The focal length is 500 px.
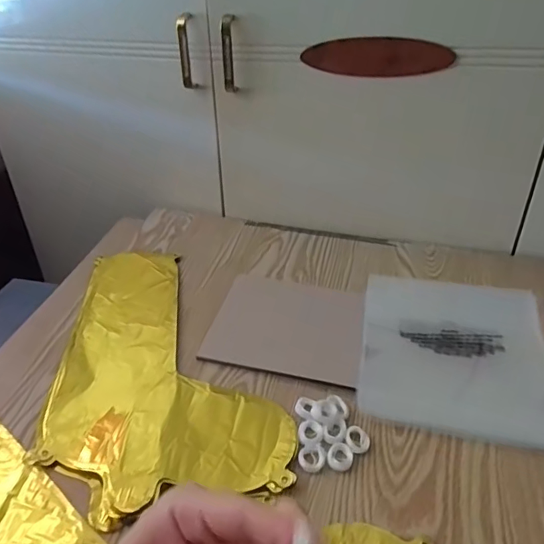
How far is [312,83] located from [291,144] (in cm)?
9.8

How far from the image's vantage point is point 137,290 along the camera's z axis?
0.687 m

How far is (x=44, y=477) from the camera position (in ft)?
1.538

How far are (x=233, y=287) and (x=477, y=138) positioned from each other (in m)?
0.400

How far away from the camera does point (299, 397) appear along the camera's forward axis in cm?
54.0

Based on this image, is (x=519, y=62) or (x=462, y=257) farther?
(x=462, y=257)

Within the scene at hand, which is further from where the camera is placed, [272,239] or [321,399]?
[272,239]

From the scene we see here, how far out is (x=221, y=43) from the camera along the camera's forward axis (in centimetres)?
69.5

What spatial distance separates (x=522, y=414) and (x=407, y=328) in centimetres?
15.2

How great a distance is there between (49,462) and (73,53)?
0.874m

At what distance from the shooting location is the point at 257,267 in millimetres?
748

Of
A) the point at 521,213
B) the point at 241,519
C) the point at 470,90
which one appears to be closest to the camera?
the point at 241,519

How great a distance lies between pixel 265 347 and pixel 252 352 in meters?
0.016

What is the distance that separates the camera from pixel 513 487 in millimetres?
466

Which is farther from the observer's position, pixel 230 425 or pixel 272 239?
pixel 272 239

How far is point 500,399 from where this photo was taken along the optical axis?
53.6cm

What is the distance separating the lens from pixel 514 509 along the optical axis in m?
0.450

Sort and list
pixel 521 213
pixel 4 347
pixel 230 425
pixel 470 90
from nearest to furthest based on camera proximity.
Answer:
1. pixel 230 425
2. pixel 4 347
3. pixel 470 90
4. pixel 521 213

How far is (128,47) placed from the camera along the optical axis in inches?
47.30

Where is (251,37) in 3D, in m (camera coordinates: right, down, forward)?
(-0.030, -0.330, 0.691)

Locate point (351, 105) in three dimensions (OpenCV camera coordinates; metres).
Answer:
(0.117, -0.243, 0.729)

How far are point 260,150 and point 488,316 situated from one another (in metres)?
0.410

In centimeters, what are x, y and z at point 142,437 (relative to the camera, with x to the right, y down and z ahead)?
(-12.8, 16.4, 49.5)
